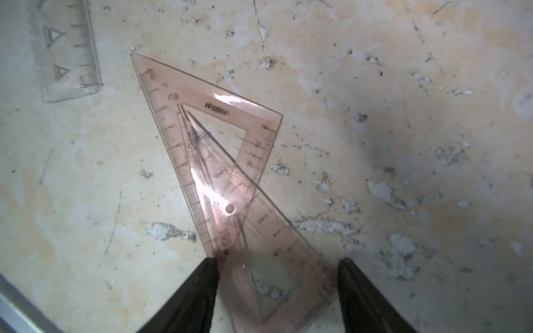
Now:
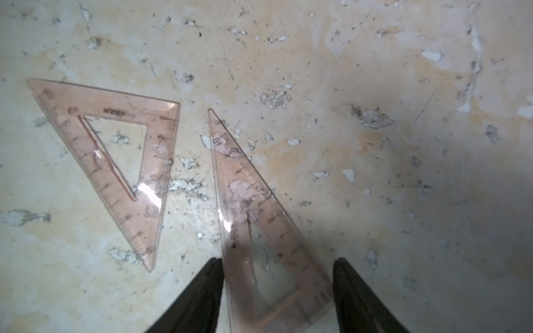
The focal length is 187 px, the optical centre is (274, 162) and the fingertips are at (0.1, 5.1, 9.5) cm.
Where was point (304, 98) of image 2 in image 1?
[482, 159]
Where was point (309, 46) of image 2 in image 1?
[496, 106]
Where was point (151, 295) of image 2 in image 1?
out of view
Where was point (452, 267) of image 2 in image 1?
out of view
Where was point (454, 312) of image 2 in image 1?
out of view
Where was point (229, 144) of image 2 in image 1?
[394, 194]
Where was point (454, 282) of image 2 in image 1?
out of view
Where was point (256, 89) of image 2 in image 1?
[432, 142]
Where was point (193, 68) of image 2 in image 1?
[369, 108]
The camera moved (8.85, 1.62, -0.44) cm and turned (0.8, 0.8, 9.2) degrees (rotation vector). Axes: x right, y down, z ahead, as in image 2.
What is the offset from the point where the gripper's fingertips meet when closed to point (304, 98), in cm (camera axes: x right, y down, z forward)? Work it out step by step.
In image 1: (482, 159)
Lens distortion: small
Without the rotation = (482, 159) rotated by (-0.8, -0.8, -9.2) degrees = (473, 129)
Shift in x = 473 − 304 = 169 px
Pixels from centre = 473 − 274 = 199 px
Depth = (focal length × move right − pixels from centre × move ahead) / shift = (187 × 8.85 − 199 × (-0.44)) / 169 = (1654.95 − (-87.56)) / 169 = 1742.51 / 169 = 10.3 cm
Right of the camera ≈ 1.7 cm
Down from the camera ≈ -3.3 cm
From the fingertips = (right, down, depth) − fingertips = (1.7, -3.3, 10.3) − (0.1, 5.1, 9.5) = (1.6, -8.4, 0.8) cm
If I closed now, would that point be between the fingertips? no
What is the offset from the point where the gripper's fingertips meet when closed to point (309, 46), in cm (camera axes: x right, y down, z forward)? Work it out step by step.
In image 1: (496, 106)
Lens distortion: small
Without the rotation = (496, 106) rotated by (-0.8, -0.8, -9.2) degrees = (477, 76)
Shift in x = 477 − 309 = 168 px
Pixels from centre = 477 − 274 = 203 px
Depth = (focal length × move right − pixels from centre × move ahead) / shift = (187 × 8.85 − 203 × (-0.44)) / 168 = (1654.95 − (-89.32)) / 168 = 1744.27 / 168 = 10.4 cm
Right of the camera ≈ 2.0 cm
Down from the camera ≈ -6.0 cm
From the fingertips = (right, down, depth) − fingertips = (2.0, -6.0, 10.4) − (0.1, 5.1, 9.5) = (1.9, -11.1, 0.9) cm
If I closed now, would that point be between the fingertips? no
